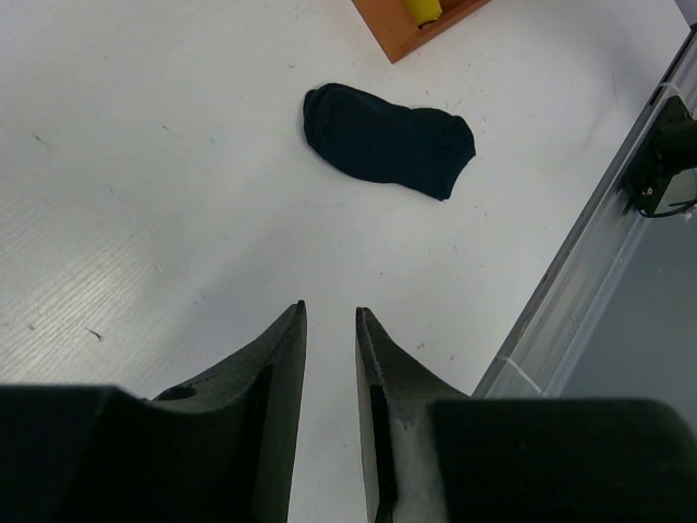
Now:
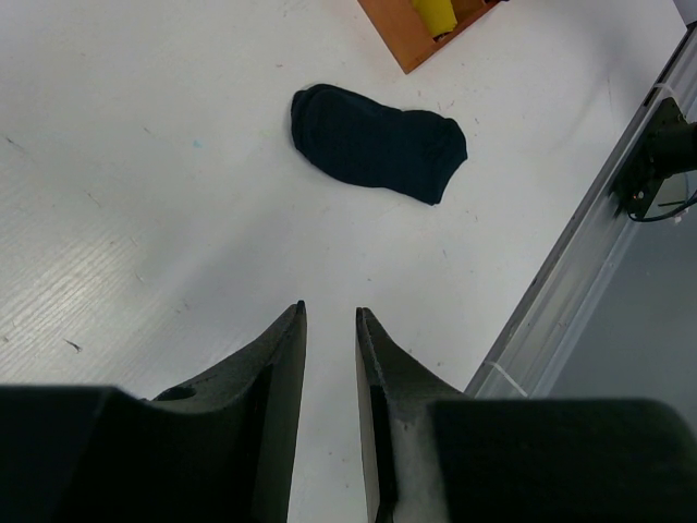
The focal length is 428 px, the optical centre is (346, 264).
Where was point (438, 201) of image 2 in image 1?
[447, 196]
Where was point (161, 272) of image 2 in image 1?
[179, 264]
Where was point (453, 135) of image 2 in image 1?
[461, 132]
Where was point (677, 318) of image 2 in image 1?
[692, 315]
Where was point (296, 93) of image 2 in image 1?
[308, 92]
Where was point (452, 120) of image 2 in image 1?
[460, 118]
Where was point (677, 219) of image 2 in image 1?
[688, 216]
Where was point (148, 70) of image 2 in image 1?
[167, 71]
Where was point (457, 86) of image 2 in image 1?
[464, 86]
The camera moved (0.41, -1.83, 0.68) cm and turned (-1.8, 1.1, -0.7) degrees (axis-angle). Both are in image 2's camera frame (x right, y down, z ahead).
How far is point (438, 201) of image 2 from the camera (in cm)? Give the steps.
In image 1: (447, 196)
Lens distortion: small
Corrected for the turn = (447, 196) rotated by (1.8, -1.1, 0.7) degrees = (440, 184)
Shift in y = 184 - 201 = -17 px
Pixels from centre = 184 - 264 = -80 px
Depth = (focal length * move down - pixels from centre * move ahead) / shift = (428 * (-1.83) - (-80) * 0.68) / (-17) = (-783.24 - (-54.4)) / (-17) = -728.84 / (-17) = 42.9 cm
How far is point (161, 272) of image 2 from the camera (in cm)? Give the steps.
In image 1: (179, 264)
Lens distortion: small
Corrected for the turn = (179, 264) rotated by (1.8, -1.1, 0.7) degrees = (169, 248)
Shift in y = 248 - 272 = -24 px
Pixels from centre = 248 - 264 = -16 px
Depth = (focal length * move down - pixels from centre * move ahead) / shift = (428 * (-1.83) - (-16) * 0.68) / (-24) = (-783.24 - (-10.88)) / (-24) = -772.36 / (-24) = 32.2 cm
